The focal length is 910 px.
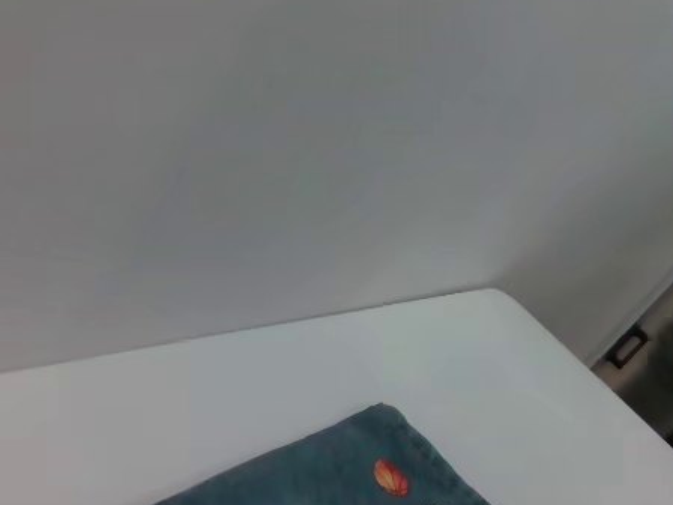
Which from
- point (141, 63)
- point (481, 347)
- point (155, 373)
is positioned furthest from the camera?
point (481, 347)

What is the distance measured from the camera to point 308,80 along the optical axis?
18.50 inches

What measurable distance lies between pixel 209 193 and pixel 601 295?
0.817 metres

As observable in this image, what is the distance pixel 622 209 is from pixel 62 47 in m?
0.753

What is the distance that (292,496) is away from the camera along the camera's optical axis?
0.537 m

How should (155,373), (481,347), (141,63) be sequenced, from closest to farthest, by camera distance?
(141,63) → (155,373) → (481,347)

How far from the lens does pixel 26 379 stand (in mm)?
499

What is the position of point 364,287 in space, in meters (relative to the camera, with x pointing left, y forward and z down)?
(-0.022, 0.722, 0.028)

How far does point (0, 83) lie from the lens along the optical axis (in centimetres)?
34.6

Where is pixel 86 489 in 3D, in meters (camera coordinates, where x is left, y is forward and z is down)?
(0.127, 0.464, 0.120)

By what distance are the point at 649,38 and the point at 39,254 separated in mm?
486

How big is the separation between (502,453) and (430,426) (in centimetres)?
6.5

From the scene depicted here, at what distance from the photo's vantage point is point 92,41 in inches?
14.16

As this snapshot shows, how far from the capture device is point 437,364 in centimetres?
75.9

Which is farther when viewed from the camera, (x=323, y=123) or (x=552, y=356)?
(x=552, y=356)

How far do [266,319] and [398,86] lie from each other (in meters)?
0.209

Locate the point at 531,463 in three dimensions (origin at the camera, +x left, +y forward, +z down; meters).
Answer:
(-0.146, 0.714, 0.160)

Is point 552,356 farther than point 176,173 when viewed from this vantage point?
Yes

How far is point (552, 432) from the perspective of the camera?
30.32 inches

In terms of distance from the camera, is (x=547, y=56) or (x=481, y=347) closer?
(x=547, y=56)

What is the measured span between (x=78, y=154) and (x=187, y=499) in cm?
19.9

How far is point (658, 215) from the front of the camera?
1088mm

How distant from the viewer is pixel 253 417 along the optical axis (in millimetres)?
579
